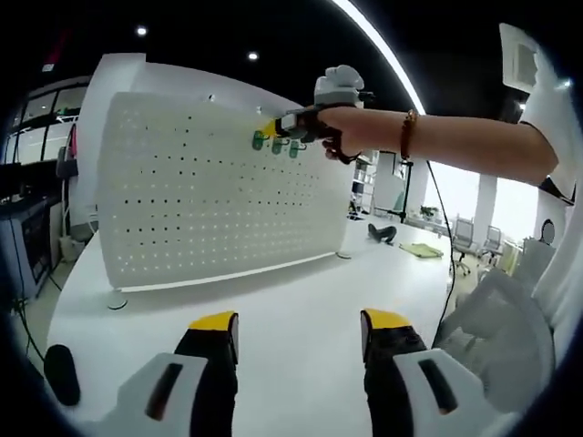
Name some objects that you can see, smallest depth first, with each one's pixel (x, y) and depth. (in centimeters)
brown bracelet: [411, 118], 16.9 cm
white pegboard: [184, 191], 30.8 cm
green hook: [259, 138], 38.1 cm
green hook: [278, 143], 41.5 cm
green hook: [294, 147], 45.1 cm
green cloth: [423, 250], 85.3 cm
green potted plant: [427, 212], 332.3 cm

